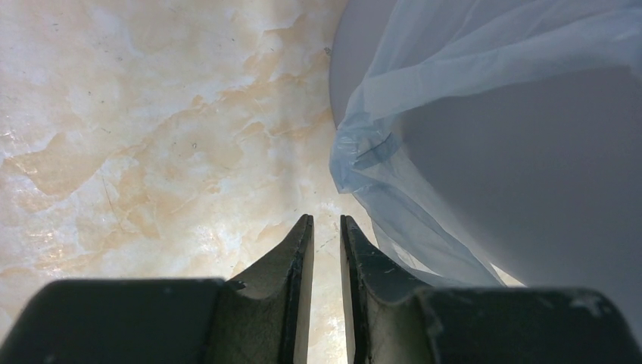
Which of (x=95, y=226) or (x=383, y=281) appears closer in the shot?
(x=383, y=281)

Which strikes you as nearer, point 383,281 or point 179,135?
point 383,281

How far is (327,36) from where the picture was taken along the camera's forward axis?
8.21 inches

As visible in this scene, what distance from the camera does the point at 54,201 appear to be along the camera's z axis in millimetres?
173

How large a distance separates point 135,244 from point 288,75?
13.8 cm

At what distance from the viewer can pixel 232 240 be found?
8.51 inches

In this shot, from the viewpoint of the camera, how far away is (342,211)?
0.243m

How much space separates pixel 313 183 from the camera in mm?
230

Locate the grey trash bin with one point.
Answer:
(531,167)

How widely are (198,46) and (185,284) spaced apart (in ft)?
0.594

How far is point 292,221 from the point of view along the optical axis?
0.230m

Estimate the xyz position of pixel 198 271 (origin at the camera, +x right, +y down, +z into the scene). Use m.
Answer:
(-0.083, 0.058, 0.212)

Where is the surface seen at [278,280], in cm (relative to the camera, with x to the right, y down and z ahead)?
(-1.1, 2.3, 7.8)

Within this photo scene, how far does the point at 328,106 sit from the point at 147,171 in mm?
119

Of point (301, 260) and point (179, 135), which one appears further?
point (179, 135)

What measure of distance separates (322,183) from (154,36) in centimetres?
13.3

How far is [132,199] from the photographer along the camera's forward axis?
0.187 metres

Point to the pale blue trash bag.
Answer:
[424, 67]

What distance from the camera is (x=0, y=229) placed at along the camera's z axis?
0.167 m
